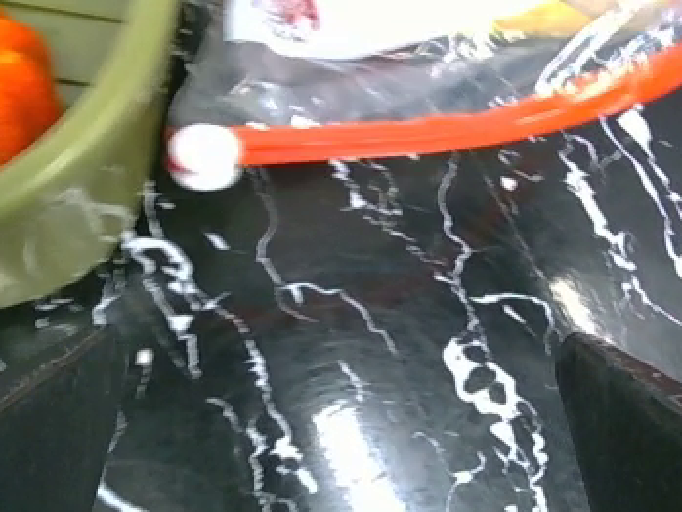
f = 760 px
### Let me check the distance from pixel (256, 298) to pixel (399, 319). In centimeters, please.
6.5 cm

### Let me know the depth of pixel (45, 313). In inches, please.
12.6 in

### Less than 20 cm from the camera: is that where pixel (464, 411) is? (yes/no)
No

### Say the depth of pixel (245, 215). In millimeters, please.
346 mm

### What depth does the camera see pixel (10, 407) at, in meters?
0.102 m

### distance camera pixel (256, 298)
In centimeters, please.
33.7 cm

